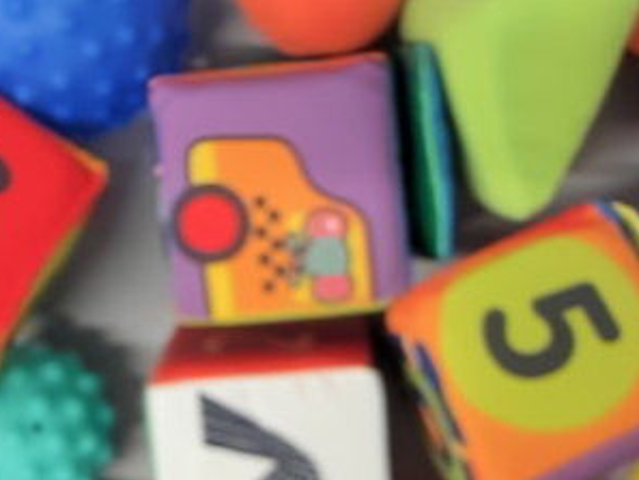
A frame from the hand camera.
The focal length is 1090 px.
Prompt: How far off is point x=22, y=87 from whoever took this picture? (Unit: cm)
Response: I'd estimate 34.7 centimeters.

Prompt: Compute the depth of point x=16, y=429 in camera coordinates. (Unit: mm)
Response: Estimated at 377 millimeters.

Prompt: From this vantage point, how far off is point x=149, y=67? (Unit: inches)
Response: Maybe 14.2 inches.

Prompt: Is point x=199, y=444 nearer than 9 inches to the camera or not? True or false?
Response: false

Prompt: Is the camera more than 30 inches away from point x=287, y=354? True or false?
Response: false

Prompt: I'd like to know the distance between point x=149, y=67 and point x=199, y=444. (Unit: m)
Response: My estimate is 0.125 meters.

